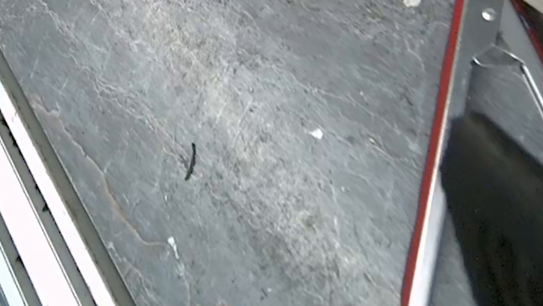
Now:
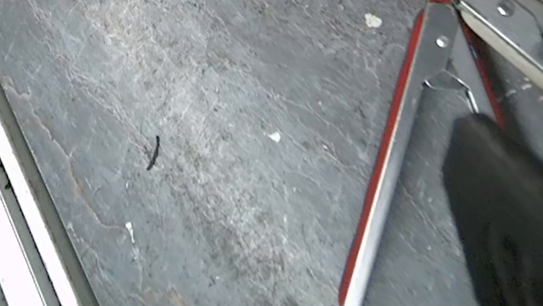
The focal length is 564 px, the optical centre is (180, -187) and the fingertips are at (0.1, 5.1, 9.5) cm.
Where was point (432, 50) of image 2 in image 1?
[478, 25]
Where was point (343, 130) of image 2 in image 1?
[390, 120]
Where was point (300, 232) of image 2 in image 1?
[353, 234]
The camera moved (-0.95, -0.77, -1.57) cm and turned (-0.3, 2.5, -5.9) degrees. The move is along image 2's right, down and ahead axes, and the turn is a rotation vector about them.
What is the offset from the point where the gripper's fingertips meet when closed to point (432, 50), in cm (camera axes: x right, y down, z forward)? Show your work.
Match in image 1: (478, 25)
Lens distortion: small
Without the rotation = (478, 25) rotated by (0.3, -2.5, 5.9) degrees = (424, 45)
Disparity in x = 424 - 432 = -8 px, too small to triangulate
Estimated depth ≈ 24.6 cm
Right of the camera ≈ 11.1 cm
Down from the camera ≈ 9.7 cm
Offset = (right, down, depth) - fingertips = (11.1, 9.7, 24.6) - (0.1, 5.1, 9.5) = (11.0, 4.6, 15.1) cm
Would closing now pinch that exact spot? no
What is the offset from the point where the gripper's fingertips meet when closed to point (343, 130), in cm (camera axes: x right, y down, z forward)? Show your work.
Match in image 1: (390, 120)
Lens distortion: small, but non-square pixels can throw off triangulation
Estimated depth ≈ 26.8 cm
Right of the camera ≈ 7.8 cm
Down from the camera ≈ 14.1 cm
Offset = (right, down, depth) - fingertips = (7.8, 14.1, 26.8) - (0.1, 5.1, 9.5) = (7.7, 9.0, 17.3) cm
Would closing now pinch that exact spot? no
